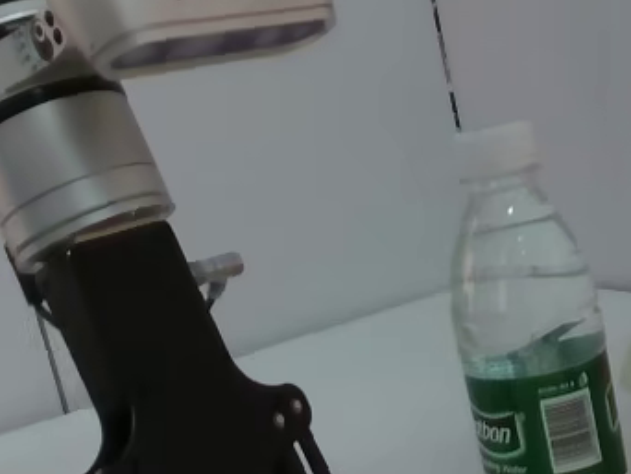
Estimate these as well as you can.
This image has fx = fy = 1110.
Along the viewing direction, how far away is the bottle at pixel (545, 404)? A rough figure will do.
roughly 43 cm
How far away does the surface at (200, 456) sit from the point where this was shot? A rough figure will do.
roughly 34 cm
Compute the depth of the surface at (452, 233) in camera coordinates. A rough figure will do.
roughly 102 cm
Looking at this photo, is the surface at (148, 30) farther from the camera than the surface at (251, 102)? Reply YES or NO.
NO
